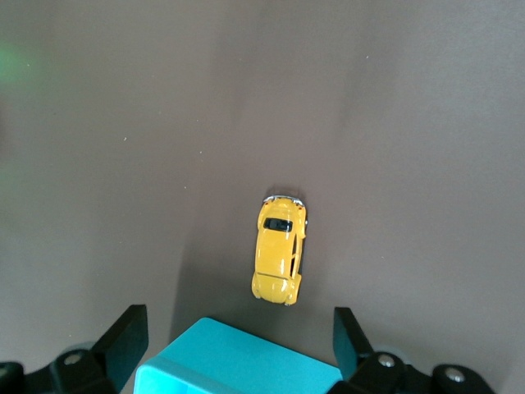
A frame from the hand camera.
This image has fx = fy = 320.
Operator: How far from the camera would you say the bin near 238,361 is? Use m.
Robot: It's roughly 0.295 m from the lens.
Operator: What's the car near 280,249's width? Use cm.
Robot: It measures about 4.3 cm.
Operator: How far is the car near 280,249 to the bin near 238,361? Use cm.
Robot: It comes to 11.3 cm.
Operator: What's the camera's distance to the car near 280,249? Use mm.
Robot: 289 mm, roughly.
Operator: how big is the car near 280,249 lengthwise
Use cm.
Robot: My estimate is 10.3 cm.
